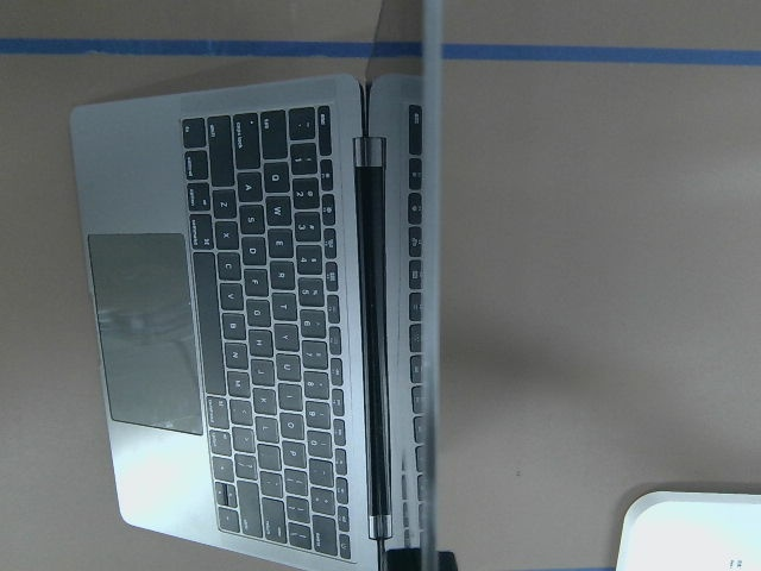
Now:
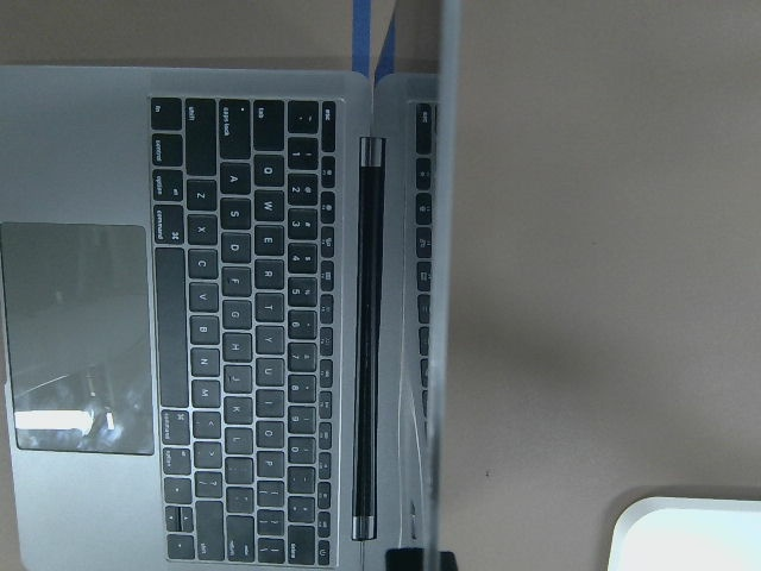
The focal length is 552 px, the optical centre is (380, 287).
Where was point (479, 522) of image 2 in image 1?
[509, 515]
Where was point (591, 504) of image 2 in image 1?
[604, 499]
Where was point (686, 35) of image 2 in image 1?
[679, 103]
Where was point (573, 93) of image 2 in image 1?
[584, 154]
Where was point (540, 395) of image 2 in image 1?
[559, 407]
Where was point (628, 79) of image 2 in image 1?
[630, 141]
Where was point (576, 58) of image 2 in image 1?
[585, 126]
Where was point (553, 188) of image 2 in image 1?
[568, 233]
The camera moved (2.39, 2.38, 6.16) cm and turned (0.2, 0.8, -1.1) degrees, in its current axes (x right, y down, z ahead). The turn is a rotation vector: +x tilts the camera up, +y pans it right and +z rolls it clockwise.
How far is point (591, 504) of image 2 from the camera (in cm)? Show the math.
In image 1: (604, 499)
Lens distortion: small
Without the rotation = (604, 499) rotated by (-0.2, -0.8, 1.1) degrees = (591, 504)
Parallax in x = 591 - 591 = 0 px, too small to triangulate
Estimated depth ~ 34.8 cm
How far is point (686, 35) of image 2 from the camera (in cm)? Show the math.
In image 1: (679, 103)
Lens distortion: small
Without the rotation = (679, 103) rotated by (-0.2, -0.8, 1.1) degrees = (672, 112)
Parallax in y = 112 - 35 = 77 px
Pixels from centre = 112 - 287 = -175 px
Depth = (focal length * move down - pixels from centre * move ahead) / parallax = (552 * 2.38 - (-175) * 6.16) / 77 = (1313.76 - (-1078)) / 77 = 2391.76 / 77 = 31.1 cm
